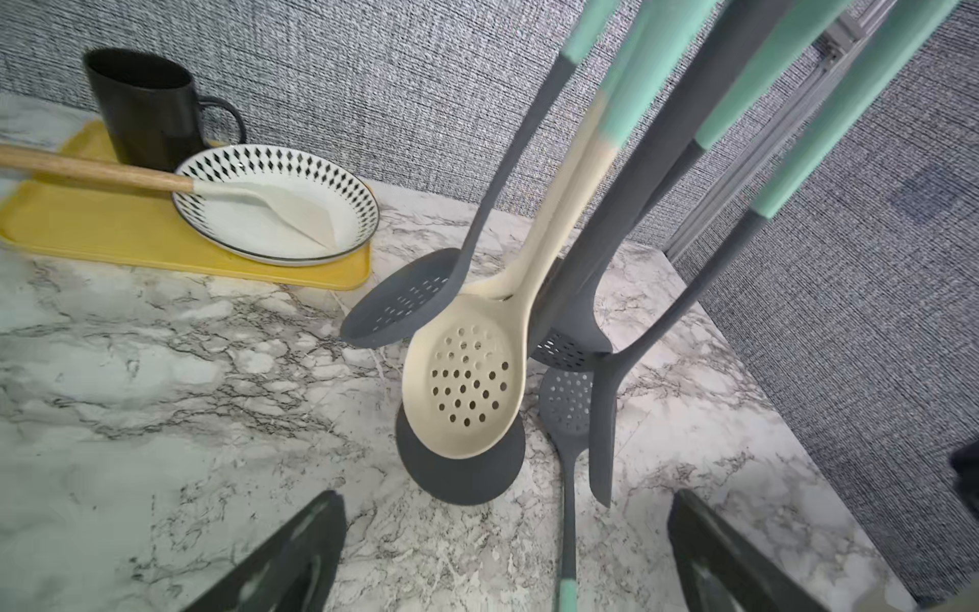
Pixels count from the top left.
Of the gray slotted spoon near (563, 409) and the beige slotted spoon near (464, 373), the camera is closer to the beige slotted spoon.
